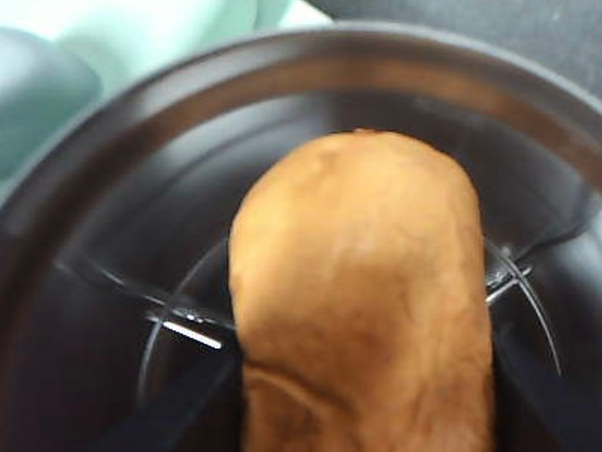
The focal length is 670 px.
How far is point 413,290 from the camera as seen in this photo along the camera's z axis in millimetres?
112

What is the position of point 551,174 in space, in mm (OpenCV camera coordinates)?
(50, -10, 132)

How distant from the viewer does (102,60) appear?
0.186m

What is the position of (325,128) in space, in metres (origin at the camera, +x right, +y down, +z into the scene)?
(0.005, -0.020, 0.139)

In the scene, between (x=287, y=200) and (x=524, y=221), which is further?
(x=524, y=221)

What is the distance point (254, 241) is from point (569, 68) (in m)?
0.200

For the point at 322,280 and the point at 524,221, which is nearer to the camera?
the point at 322,280

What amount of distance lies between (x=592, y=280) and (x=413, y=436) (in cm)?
5.8

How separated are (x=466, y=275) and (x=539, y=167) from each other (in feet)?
0.110

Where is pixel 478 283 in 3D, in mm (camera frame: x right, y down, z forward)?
(31, 10, 116)

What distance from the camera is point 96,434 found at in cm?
15.7

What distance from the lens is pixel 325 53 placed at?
0.425ft

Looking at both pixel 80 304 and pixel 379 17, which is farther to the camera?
pixel 379 17

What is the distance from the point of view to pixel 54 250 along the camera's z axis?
136mm

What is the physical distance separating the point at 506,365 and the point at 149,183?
0.258ft

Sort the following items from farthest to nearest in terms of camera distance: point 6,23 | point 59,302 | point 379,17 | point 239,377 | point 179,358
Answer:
point 379,17 > point 6,23 > point 179,358 > point 59,302 > point 239,377

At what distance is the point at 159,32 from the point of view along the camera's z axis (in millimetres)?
187

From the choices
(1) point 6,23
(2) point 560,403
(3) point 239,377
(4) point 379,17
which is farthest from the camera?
(4) point 379,17

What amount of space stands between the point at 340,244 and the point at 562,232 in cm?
5.4

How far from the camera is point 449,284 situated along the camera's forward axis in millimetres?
113

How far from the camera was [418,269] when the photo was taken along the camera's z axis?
0.371ft

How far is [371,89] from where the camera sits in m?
0.134
